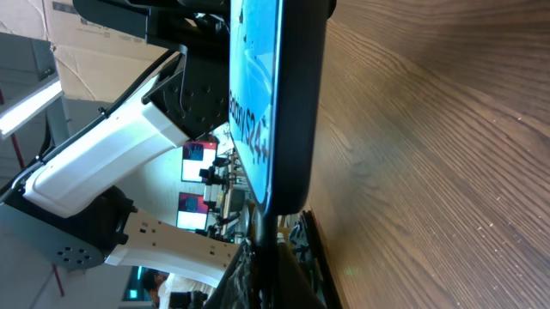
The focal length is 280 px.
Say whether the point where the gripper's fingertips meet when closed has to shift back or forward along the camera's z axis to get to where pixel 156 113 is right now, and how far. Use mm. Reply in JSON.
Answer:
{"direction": "forward", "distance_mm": 141}

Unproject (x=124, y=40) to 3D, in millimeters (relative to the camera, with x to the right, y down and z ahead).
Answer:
(-398, -302, 742)

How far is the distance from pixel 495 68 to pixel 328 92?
1.207ft

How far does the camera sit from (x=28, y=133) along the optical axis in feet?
10.65

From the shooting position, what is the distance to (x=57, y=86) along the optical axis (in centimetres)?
286.9

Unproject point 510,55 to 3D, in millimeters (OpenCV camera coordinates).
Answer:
(198, -82, 230)

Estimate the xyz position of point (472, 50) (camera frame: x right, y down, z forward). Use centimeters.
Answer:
(19.2, -9.9, 26.6)

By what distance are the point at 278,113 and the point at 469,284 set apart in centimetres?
28.8

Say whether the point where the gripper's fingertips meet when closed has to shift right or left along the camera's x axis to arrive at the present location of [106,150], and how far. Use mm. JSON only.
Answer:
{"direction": "left", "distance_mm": 157}

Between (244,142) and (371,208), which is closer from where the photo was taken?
(244,142)

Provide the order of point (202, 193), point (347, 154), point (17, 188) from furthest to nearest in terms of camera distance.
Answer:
point (202, 193) > point (347, 154) > point (17, 188)

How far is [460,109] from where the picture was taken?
0.27m

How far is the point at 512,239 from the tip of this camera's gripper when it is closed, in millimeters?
223

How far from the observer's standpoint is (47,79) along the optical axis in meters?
2.88

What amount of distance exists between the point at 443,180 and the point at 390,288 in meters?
0.15

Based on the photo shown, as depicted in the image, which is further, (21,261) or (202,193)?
(21,261)

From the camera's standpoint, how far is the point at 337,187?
1.679 feet

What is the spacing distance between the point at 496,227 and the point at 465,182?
0.05 m

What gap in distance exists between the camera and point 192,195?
127.45 inches

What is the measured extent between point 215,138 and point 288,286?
3138mm

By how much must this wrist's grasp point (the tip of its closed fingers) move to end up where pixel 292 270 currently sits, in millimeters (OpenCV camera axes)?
(5, -5, -24)

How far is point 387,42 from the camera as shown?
406mm

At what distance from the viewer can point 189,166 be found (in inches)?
122.89

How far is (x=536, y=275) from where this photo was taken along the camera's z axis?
0.20 meters

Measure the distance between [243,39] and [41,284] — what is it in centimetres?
491.8

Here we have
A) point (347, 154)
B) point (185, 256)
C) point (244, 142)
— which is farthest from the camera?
point (347, 154)

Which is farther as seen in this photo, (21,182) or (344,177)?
(344,177)
